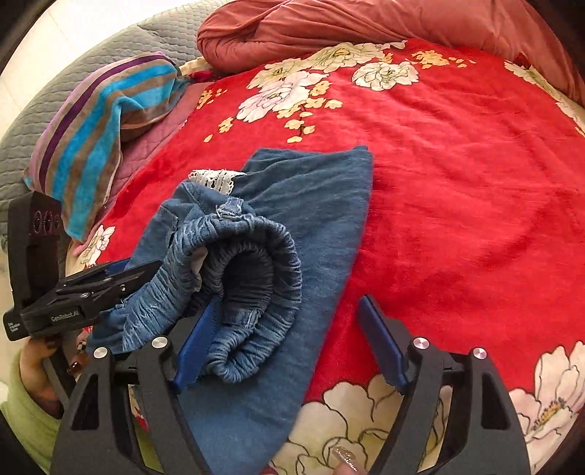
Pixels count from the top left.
Between the point at (349, 251) and the rolled waistband located at (252, 288), how far is it? Round it.
0.05 m
Let me know the depth of the point at (277, 365). Round it.
0.10 m
Is there a red blanket in this image? (Y/N)
Y
What's the depth to the point at (256, 120)? Round it.
0.29 m
